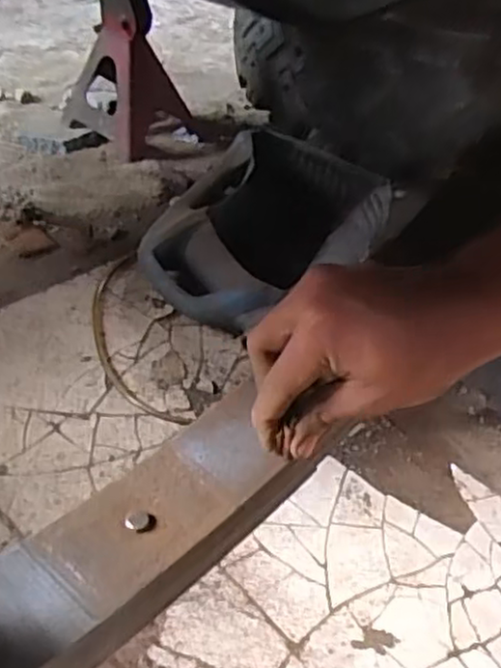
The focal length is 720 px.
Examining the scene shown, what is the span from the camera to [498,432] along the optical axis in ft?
2.60

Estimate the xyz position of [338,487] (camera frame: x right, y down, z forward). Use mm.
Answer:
(89, 156, 719)

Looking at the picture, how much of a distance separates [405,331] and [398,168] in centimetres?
85.8

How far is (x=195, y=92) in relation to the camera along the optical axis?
1522mm

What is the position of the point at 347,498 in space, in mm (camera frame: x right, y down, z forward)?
(96, 164, 709)

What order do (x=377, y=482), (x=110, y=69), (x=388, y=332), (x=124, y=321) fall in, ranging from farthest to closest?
(x=110, y=69) → (x=124, y=321) → (x=377, y=482) → (x=388, y=332)

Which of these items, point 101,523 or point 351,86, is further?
point 351,86

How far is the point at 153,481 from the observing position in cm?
39.5

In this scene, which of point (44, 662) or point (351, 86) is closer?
point (44, 662)

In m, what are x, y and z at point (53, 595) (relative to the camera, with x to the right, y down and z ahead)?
(-0.092, 0.122, 0.332)

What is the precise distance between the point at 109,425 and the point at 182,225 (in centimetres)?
26.7

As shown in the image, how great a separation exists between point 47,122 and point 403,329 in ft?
3.51

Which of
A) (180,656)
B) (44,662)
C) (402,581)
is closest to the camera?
(44,662)

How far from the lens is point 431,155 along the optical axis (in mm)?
1114

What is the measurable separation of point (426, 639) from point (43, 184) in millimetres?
793

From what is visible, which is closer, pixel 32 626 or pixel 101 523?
pixel 32 626

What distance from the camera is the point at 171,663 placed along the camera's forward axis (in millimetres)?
563

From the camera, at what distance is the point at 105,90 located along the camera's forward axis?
1.30m

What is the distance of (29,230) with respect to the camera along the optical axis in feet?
3.13

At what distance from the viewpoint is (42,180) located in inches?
41.93

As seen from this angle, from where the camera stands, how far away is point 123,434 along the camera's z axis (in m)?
0.74

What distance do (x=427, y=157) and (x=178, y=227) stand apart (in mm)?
458

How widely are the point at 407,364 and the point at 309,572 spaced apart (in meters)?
0.35
